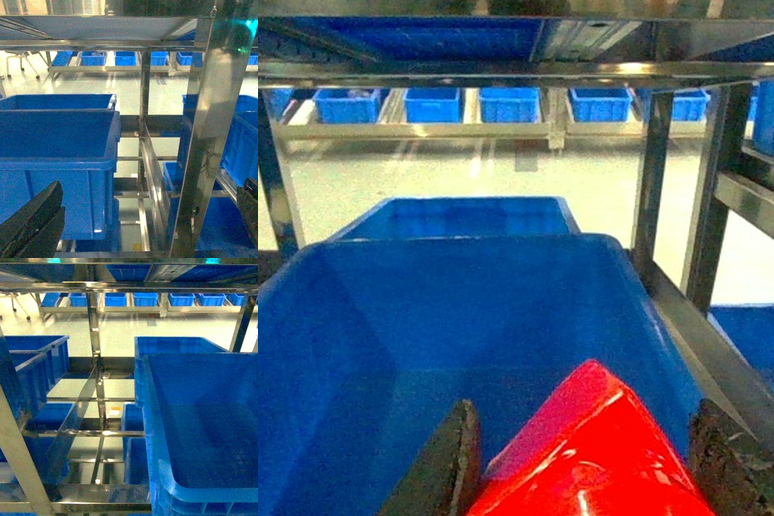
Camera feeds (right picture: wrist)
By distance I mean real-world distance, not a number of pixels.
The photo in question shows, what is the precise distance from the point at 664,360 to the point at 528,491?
305 mm

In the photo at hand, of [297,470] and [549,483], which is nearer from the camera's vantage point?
[549,483]

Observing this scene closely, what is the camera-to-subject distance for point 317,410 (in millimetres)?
563

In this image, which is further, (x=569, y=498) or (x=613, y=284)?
(x=613, y=284)

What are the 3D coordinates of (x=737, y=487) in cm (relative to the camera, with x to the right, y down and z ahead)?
(3.1, 3.2, 7.5)

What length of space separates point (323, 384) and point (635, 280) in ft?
1.113

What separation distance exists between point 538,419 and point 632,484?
1.00 inches

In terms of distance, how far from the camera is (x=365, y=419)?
0.580 meters

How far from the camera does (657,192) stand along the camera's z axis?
1001 millimetres

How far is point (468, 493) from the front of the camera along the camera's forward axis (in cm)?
7.4

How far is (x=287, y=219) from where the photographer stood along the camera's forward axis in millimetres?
1027

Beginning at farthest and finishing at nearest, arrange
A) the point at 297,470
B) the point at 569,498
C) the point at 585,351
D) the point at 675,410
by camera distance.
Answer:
the point at 585,351, the point at 297,470, the point at 675,410, the point at 569,498

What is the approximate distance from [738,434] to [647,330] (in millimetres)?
334

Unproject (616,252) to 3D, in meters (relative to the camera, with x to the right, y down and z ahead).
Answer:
(0.103, -0.005, 0.571)

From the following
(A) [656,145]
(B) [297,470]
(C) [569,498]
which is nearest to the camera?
(C) [569,498]

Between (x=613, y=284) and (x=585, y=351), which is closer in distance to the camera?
(x=613, y=284)

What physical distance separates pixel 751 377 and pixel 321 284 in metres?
0.470

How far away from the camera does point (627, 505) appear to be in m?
0.069

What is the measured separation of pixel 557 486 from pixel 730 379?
59.2 centimetres

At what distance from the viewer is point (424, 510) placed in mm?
69

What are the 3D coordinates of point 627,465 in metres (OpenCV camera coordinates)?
(0.015, 0.028, 0.073)

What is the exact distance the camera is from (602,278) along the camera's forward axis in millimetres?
594

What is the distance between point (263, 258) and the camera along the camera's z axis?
1.105m
